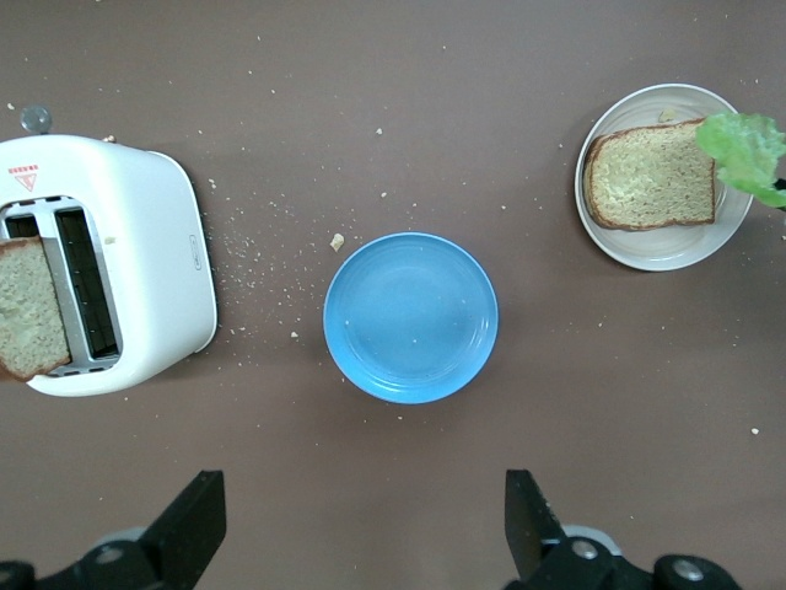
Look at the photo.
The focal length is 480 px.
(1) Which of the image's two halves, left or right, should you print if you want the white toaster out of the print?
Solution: right
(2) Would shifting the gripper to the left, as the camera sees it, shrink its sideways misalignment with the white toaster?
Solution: yes
